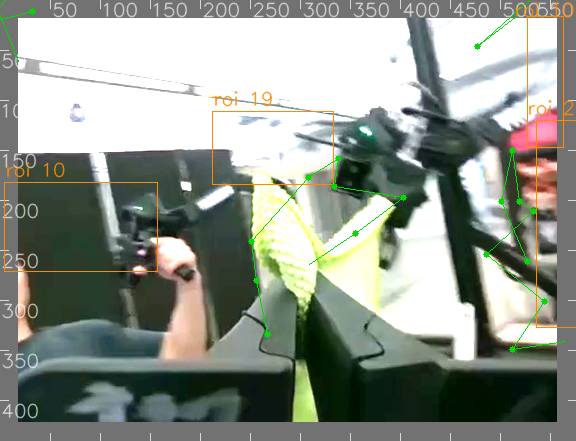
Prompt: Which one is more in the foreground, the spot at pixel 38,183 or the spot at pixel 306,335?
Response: the spot at pixel 306,335

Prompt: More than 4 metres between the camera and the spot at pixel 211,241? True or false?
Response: false

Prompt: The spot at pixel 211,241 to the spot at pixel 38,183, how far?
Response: around 1.17 metres

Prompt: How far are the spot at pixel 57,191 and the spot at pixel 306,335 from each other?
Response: around 2.09 metres

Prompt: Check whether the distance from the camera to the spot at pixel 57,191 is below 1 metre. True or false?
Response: false

